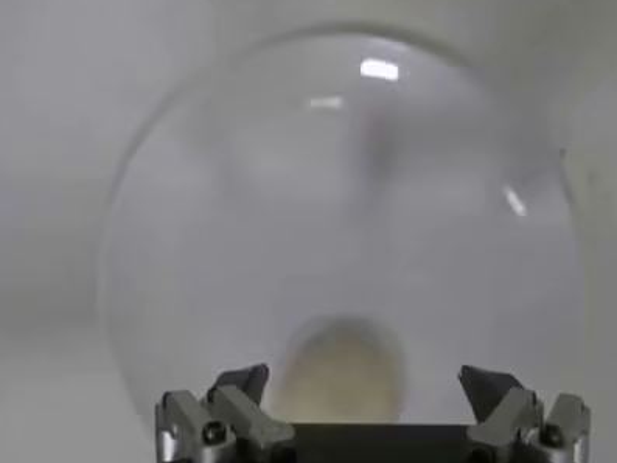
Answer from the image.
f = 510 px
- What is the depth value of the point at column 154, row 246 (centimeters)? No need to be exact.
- About 33 centimeters
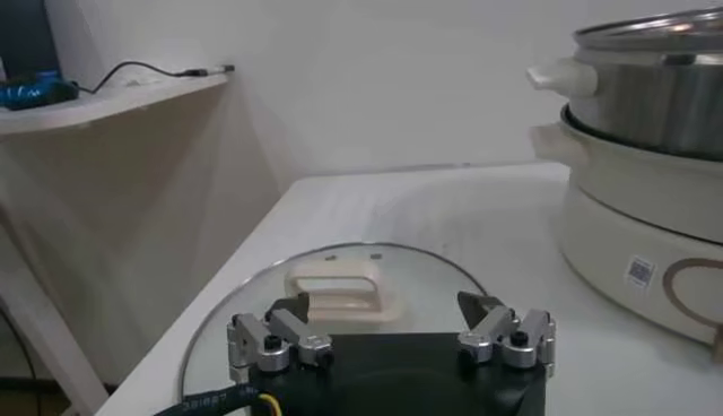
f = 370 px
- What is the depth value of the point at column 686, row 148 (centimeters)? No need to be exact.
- About 23 centimeters
